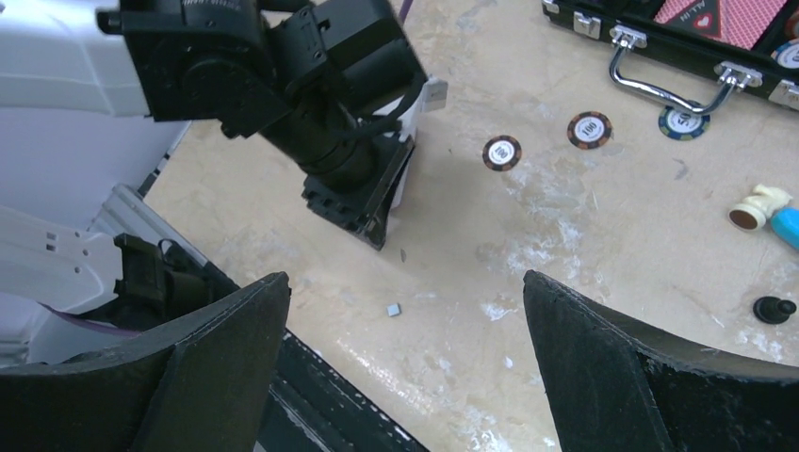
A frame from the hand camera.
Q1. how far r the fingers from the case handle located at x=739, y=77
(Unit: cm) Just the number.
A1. 36.4

